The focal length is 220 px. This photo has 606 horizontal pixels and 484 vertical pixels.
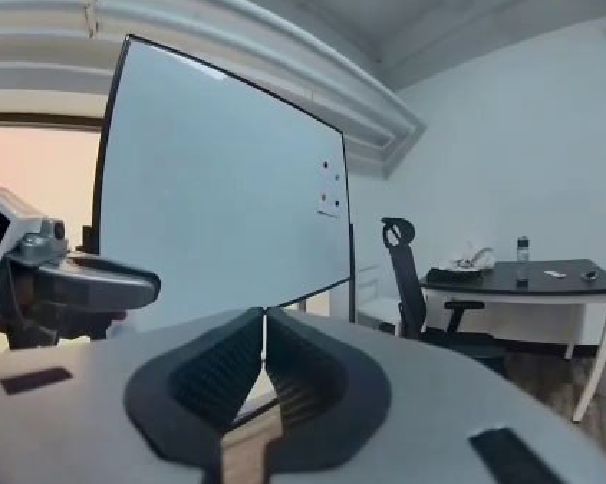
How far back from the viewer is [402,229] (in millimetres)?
1076

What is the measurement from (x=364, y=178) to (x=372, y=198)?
0.234 metres

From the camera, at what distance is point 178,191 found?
1.742 ft

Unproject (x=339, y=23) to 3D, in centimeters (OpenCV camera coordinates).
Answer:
(47.2, -219.6, 157.0)

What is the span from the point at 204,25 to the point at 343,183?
1097mm

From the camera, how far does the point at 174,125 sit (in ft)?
1.623

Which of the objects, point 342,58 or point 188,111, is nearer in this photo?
point 188,111

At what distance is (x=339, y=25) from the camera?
157.8cm

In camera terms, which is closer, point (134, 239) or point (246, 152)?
point (134, 239)

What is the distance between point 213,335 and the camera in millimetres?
77

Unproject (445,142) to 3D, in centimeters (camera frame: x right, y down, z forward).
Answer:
(134.2, -84.7, 171.5)

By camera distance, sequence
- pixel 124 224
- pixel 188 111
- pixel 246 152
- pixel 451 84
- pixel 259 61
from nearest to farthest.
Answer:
pixel 124 224 < pixel 188 111 < pixel 246 152 < pixel 259 61 < pixel 451 84

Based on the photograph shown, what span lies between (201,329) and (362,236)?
201.4 centimetres

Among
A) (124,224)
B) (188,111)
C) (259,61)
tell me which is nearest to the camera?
(124,224)

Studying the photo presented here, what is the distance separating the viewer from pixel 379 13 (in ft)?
4.754

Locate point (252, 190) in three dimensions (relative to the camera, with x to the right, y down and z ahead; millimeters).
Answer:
(-179, -182, 736)

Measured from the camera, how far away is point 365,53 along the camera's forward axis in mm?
1976

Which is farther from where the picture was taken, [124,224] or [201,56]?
[201,56]

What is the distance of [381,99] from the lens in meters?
1.339

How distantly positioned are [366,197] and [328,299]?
1024 mm

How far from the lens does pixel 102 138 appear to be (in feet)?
1.160

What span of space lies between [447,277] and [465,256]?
0.321 m

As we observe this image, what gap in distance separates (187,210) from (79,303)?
19.18 inches
